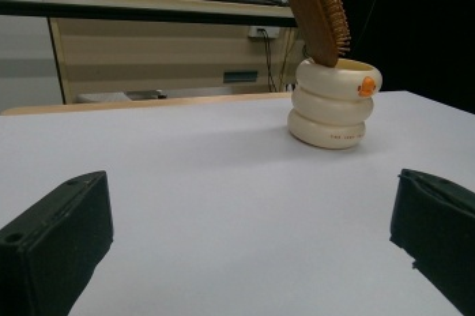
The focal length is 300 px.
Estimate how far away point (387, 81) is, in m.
1.549
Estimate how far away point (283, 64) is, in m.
1.733
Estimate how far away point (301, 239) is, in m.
0.233
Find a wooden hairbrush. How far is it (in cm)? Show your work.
Location: (320, 14)
Opposite edges: (303, 35), (345, 24)
Apparent size = √((345 - 303)² + (35 - 24)²) = 43 px
True size ≈ 4.5 cm
Depth = focal length · true size / apparent size = 300 · 4.5 / 43 = 31.4 cm
